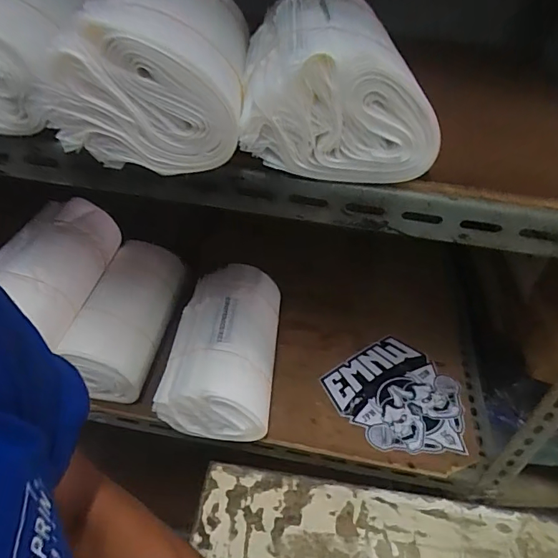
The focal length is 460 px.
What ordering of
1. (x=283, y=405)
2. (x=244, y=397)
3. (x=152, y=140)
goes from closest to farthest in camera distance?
(x=152, y=140) < (x=244, y=397) < (x=283, y=405)

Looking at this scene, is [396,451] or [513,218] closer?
[513,218]

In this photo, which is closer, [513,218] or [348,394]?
[513,218]

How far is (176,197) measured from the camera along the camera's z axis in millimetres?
428

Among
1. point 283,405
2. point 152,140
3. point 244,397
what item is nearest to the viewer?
point 152,140

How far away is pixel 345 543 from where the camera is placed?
56.9 cm

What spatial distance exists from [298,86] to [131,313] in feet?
1.53

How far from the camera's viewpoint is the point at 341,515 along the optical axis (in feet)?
1.95

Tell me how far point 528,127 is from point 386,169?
2.519 feet

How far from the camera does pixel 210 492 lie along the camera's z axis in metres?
0.60

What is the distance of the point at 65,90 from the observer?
1.079 ft

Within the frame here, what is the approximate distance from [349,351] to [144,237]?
384 millimetres

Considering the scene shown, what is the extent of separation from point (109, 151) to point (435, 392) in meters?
0.58

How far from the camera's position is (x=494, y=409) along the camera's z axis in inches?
33.62

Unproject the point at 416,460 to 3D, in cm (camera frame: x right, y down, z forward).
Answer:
(18.6, 24.5, 61.8)

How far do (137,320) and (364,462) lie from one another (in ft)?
1.26

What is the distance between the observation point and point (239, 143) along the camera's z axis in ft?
1.20

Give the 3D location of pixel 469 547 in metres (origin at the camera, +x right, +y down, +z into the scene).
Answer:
(0.240, 0.338, 0.575)

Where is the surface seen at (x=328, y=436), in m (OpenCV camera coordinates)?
(0.069, 0.219, 0.635)

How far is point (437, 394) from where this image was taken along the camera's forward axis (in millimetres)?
706

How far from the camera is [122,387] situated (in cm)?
62.7

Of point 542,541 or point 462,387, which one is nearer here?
point 542,541

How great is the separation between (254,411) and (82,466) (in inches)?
9.84
